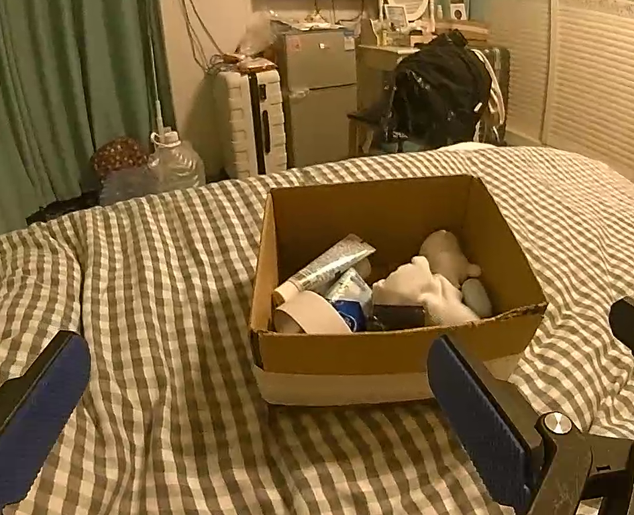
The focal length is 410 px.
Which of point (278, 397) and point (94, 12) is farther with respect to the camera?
point (94, 12)

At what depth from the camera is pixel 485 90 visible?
134.3 cm

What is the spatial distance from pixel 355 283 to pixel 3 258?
423 mm

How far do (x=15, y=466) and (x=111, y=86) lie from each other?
7.013 feet

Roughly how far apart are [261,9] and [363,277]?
193.6cm

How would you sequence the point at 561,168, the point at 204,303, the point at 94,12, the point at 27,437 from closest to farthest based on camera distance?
the point at 27,437 → the point at 204,303 → the point at 561,168 → the point at 94,12

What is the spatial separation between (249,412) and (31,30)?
6.671 ft

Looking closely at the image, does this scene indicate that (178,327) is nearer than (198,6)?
Yes

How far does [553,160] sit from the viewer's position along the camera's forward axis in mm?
730

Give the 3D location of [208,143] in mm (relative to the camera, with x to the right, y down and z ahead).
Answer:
(-576, -612, 2098)

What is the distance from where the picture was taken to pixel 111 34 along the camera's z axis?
1.612 metres

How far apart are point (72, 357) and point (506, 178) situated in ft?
2.312

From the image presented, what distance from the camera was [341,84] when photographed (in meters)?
1.919

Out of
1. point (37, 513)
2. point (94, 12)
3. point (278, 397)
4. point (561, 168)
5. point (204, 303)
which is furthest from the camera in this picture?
point (94, 12)

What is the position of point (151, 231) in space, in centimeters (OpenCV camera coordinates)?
(-20.6, -3.1, 48.6)

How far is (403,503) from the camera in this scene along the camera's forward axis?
0.816ft

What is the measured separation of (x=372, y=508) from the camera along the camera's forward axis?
0.244m

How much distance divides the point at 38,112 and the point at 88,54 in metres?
0.388

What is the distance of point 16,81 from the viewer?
1439 millimetres

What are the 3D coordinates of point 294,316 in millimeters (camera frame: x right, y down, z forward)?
(-16, 44, 306)

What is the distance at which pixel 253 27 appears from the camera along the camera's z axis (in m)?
1.865

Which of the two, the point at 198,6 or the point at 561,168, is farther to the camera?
the point at 198,6

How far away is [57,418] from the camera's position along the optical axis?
83 mm
